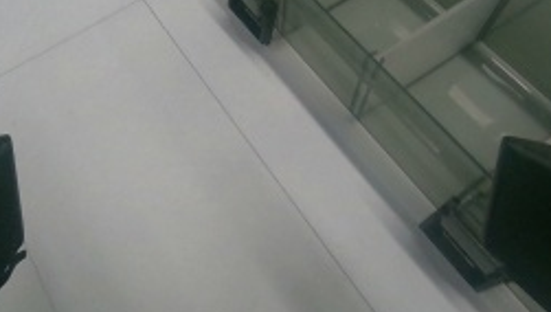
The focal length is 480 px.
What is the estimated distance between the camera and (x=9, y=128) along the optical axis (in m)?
0.18

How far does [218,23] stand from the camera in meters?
0.21

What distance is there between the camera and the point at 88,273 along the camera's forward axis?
0.543 ft

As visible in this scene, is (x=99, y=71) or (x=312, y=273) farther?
(x=99, y=71)

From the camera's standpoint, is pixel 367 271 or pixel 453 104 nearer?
pixel 367 271

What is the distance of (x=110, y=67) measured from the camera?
19.8cm

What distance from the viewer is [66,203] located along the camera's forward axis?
0.573 feet

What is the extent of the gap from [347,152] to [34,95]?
5.22 inches

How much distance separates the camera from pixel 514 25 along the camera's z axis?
0.19m

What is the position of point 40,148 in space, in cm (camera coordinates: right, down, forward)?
(-9.5, -0.3, 18.2)

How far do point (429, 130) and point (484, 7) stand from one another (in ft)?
0.19

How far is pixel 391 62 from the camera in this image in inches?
6.36

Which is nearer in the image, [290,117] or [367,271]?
[367,271]

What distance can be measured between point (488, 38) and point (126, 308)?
0.565 feet

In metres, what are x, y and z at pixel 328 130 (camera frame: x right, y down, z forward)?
(0.020, -0.010, 0.190)

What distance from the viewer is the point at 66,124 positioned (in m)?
0.19

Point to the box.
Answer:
(444, 9)
